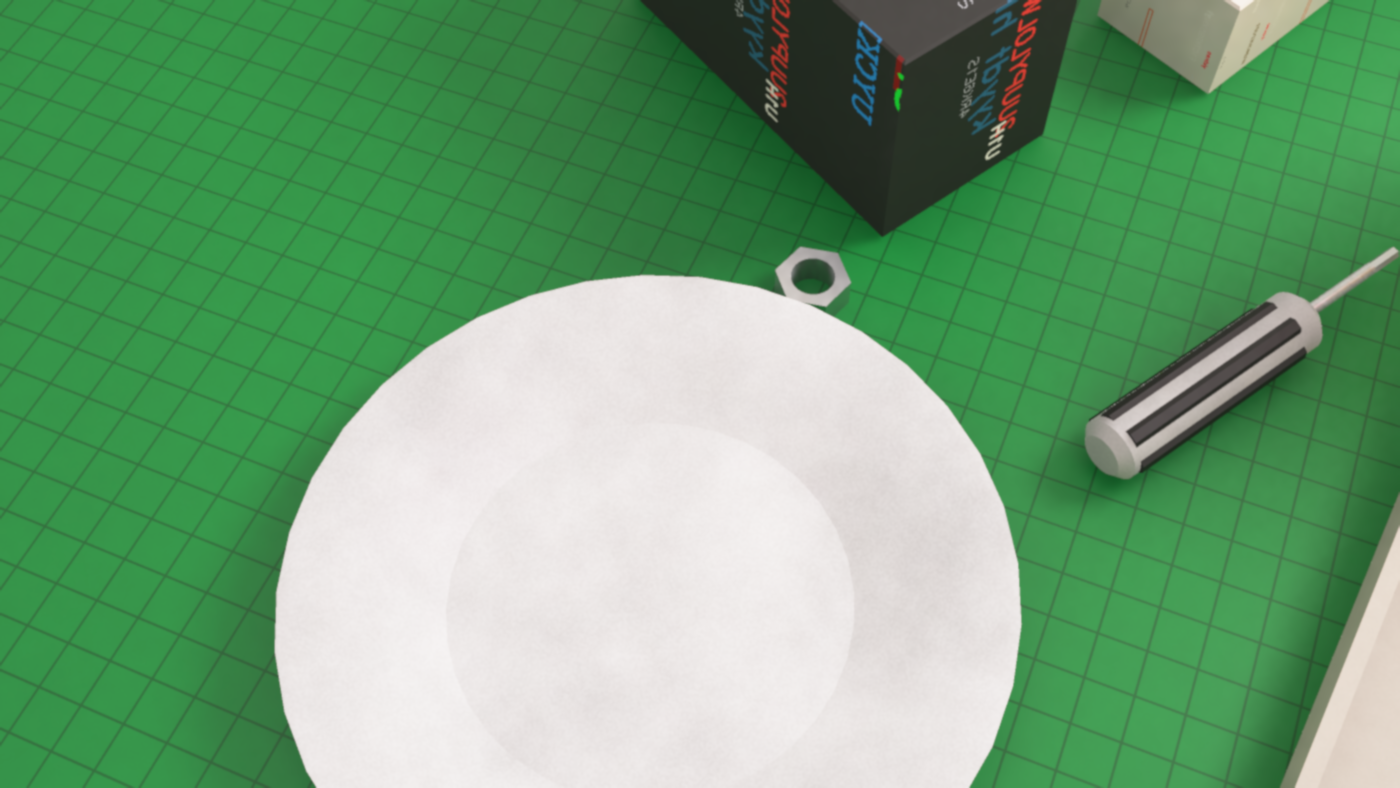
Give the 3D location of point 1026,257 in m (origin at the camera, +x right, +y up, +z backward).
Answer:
(0.097, 0.041, -0.451)

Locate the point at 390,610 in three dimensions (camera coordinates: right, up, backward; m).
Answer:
(-0.079, -0.055, -0.386)

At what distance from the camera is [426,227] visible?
46.2cm

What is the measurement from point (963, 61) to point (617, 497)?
15.1 centimetres

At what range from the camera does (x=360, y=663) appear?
376 mm

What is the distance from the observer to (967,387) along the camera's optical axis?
0.428m

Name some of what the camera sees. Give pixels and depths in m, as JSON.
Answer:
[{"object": "nut", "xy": [818, 270], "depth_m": 0.445}]

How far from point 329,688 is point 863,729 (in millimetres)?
131

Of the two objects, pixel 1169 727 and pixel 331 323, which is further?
pixel 331 323

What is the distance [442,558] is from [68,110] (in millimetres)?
213

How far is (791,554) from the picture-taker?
0.398 m

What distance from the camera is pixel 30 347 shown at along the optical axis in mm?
443

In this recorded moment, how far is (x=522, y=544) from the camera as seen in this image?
0.401 metres

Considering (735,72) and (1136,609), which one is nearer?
(1136,609)

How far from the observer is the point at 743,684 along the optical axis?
0.380m

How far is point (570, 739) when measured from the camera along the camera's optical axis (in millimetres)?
374

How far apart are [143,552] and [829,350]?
193 millimetres

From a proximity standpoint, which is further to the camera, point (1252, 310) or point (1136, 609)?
point (1252, 310)
